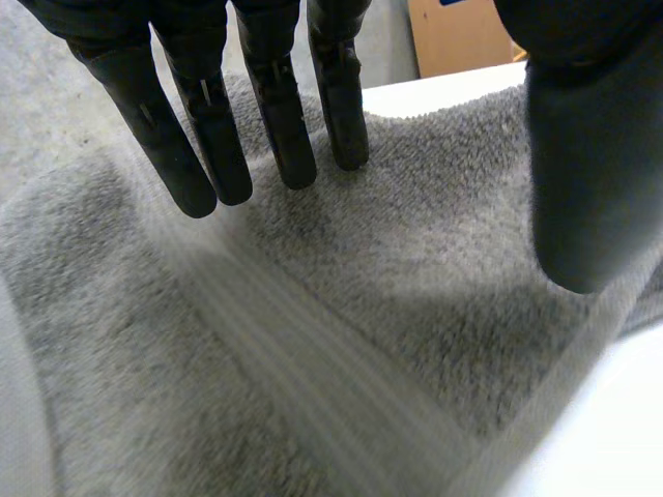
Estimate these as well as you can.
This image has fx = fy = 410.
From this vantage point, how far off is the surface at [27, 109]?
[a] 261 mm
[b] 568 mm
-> b
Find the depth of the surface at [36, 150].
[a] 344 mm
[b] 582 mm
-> b
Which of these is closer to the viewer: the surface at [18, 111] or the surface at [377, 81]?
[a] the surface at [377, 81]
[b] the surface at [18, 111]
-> b
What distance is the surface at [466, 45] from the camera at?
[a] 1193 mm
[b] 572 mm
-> a
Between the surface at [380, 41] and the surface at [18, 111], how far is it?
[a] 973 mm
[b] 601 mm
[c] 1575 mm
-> a
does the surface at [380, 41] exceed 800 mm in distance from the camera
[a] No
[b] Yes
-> b
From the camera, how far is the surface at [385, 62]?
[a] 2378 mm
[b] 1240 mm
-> b
